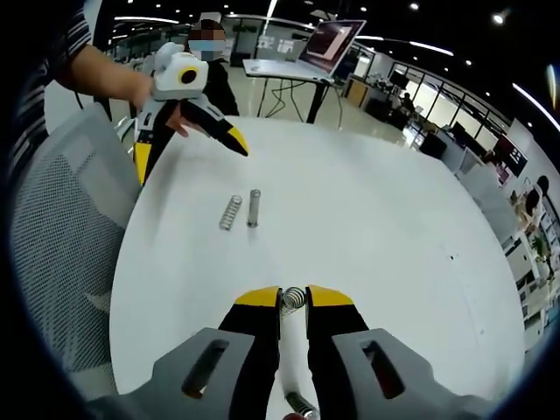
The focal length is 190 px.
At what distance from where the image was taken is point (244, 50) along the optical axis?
3.50 meters

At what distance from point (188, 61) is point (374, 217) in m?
0.37

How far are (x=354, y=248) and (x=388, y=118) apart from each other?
499.4 centimetres

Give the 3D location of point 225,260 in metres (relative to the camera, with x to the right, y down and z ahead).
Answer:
(-0.071, 0.061, 0.198)

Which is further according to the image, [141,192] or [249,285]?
[141,192]

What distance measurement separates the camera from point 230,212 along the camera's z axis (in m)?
0.24

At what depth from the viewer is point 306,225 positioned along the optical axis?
0.851 feet

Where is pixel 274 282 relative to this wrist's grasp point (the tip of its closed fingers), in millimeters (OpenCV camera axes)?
(-18, 22, 69)

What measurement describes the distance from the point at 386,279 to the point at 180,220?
0.29 meters

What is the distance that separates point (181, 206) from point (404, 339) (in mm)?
359

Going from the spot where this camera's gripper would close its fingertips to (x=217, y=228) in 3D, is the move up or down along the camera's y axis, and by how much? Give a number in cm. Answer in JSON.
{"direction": "up", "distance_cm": 3.4}

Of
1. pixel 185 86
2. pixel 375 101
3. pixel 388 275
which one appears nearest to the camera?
pixel 185 86

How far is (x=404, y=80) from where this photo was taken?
10.051 ft

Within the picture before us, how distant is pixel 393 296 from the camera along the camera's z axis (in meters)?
0.20

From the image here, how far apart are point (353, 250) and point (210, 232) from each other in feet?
0.64

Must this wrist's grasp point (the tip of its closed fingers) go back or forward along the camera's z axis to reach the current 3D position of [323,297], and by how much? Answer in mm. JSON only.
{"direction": "back", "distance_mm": 36}

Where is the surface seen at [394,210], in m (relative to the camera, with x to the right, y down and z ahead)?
(0.217, 0.007, 0.332)

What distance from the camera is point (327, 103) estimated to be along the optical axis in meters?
3.43

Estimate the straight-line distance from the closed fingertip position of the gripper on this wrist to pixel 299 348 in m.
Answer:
0.08

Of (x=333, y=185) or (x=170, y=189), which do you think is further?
(x=333, y=185)

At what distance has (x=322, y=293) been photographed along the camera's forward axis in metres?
0.09

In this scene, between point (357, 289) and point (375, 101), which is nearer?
point (357, 289)

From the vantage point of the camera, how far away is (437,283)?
0.741ft

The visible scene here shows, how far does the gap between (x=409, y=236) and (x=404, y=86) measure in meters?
4.95

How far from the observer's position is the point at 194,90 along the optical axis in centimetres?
17.0

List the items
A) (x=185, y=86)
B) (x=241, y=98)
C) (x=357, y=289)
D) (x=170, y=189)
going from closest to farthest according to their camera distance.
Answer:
(x=185, y=86) < (x=357, y=289) < (x=170, y=189) < (x=241, y=98)

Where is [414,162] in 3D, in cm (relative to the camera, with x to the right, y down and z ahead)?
(48.7, -17.1, 57.4)
